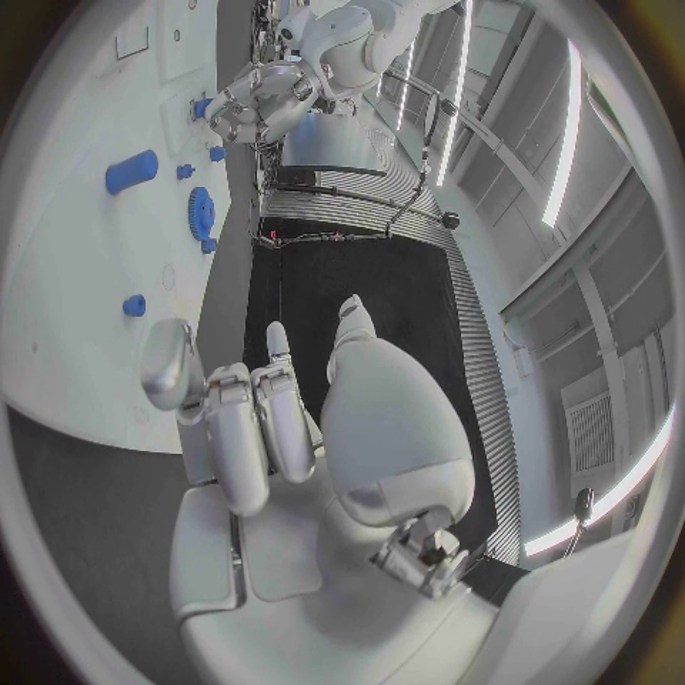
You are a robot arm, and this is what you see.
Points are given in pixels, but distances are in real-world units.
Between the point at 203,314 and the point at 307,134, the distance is 75.9 centimeters.
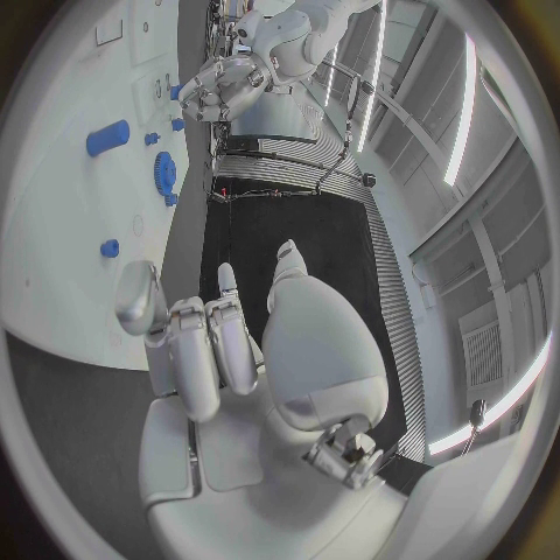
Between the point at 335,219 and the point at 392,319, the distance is 90.4 centimeters.
